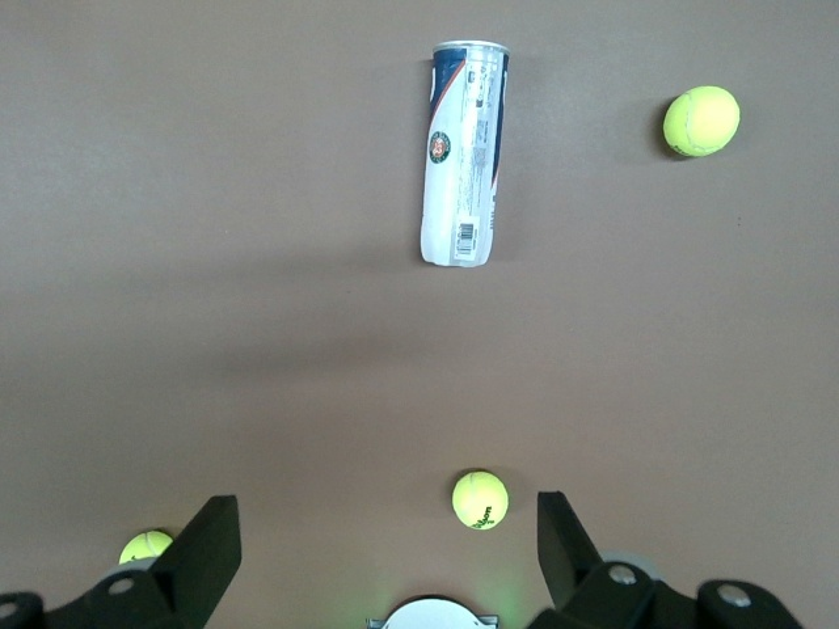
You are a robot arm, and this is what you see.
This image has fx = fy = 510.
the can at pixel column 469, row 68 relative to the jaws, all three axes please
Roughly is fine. right by 58 millimetres, up by 253 millimetres and forward by 336 millimetres
